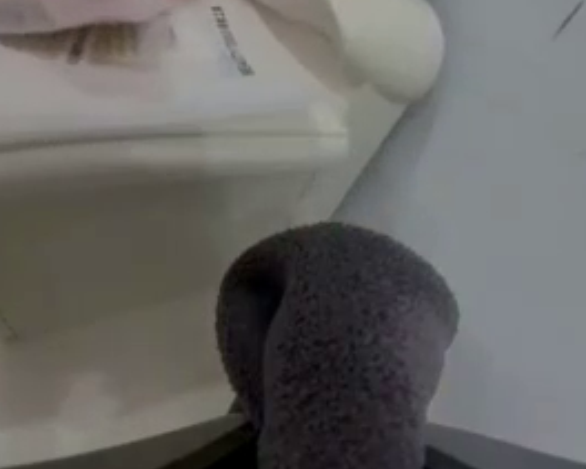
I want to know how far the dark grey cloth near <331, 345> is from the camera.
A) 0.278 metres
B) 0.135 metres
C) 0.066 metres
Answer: C)
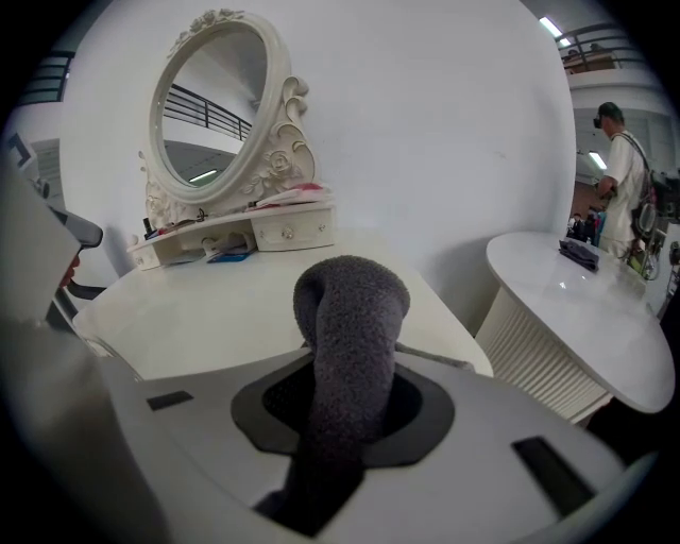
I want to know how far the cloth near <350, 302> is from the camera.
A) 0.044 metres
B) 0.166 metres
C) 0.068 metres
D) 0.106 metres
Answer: C)
